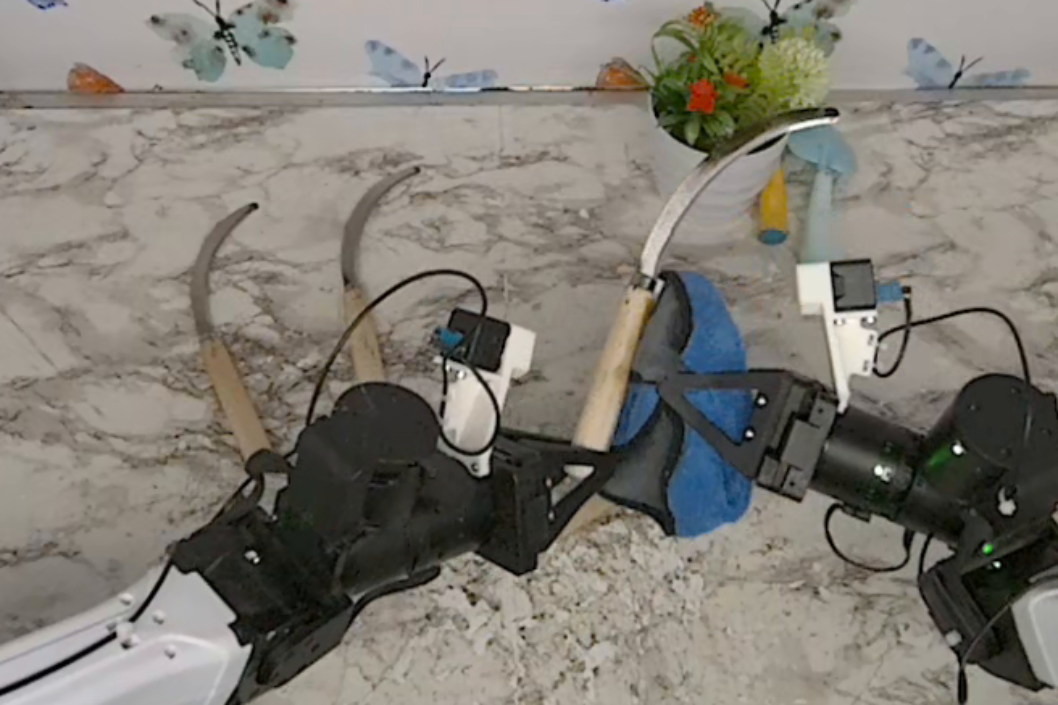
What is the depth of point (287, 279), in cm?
109.7
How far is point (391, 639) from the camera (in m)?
0.89
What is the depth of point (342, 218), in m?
1.14
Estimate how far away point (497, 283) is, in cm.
109.0
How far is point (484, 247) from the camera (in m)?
1.12
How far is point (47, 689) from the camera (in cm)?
50.1
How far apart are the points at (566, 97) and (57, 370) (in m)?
0.56
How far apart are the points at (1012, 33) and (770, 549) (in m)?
0.59
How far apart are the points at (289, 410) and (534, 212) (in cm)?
29.8
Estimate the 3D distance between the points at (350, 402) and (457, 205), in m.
0.53
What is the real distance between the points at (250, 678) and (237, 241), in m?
0.58
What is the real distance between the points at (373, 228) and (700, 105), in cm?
32.2
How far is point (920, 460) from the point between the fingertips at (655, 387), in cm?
16.0
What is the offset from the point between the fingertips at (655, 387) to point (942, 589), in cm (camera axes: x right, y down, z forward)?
15.2, 10.3, -7.4
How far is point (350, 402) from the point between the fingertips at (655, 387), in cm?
21.8
